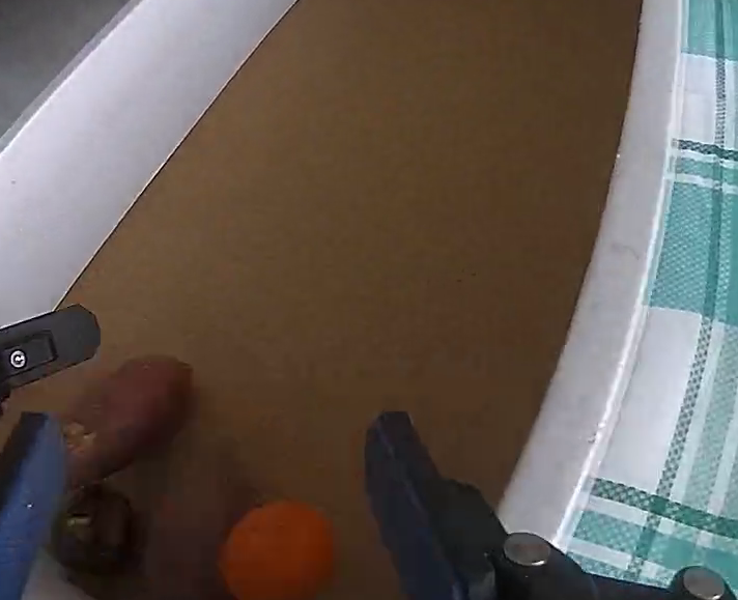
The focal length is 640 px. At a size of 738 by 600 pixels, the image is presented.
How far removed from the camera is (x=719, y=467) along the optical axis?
206 millimetres

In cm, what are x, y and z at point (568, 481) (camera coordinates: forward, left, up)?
(12.8, -4.4, -3.8)

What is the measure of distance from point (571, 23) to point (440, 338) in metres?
0.225

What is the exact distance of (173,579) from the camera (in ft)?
0.649

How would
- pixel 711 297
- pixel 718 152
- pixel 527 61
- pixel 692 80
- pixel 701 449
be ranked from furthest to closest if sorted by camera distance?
pixel 527 61
pixel 692 80
pixel 718 152
pixel 711 297
pixel 701 449

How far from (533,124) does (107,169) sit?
0.244 metres

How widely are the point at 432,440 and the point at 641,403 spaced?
83mm

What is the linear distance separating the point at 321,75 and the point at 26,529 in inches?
14.12

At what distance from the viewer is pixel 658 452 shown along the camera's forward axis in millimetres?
216

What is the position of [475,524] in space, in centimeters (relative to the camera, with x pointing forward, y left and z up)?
(8.9, -1.7, -3.2)

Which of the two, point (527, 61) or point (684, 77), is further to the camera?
point (527, 61)

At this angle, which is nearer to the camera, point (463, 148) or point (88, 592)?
point (88, 592)

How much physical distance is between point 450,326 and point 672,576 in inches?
5.38

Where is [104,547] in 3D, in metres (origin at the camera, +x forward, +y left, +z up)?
(0.220, 0.098, -0.099)

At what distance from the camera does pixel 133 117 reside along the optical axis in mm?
356

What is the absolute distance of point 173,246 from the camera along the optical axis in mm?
341

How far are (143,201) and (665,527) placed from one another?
33.3cm

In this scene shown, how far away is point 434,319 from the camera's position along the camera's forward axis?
0.889 ft

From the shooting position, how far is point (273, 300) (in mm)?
302

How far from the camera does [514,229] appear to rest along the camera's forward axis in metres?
0.286

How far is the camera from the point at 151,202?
37.0cm

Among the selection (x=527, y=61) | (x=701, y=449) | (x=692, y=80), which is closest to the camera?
(x=701, y=449)
